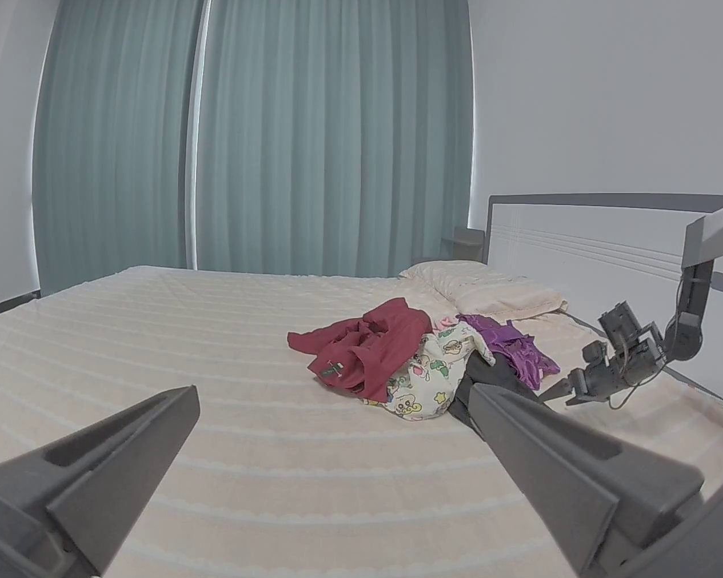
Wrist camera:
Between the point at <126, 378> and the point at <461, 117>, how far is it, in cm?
They're about 207.2 centimetres apart.
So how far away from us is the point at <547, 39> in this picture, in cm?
87.1 centimetres from the camera.
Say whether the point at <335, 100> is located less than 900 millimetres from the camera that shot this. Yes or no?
no
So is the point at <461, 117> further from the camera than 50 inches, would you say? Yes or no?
yes
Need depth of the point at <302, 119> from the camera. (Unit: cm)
Estimated at 156.9 centimetres.
